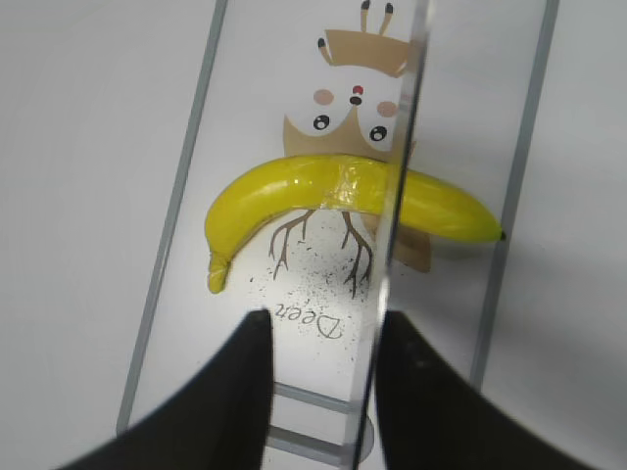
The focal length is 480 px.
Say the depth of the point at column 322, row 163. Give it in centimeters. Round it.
Looks like 29 centimeters.

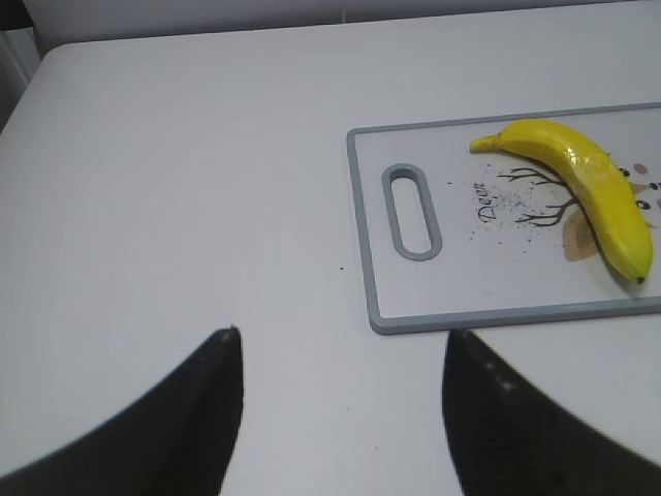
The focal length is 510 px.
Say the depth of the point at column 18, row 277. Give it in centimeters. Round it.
Looks like 43 centimeters.

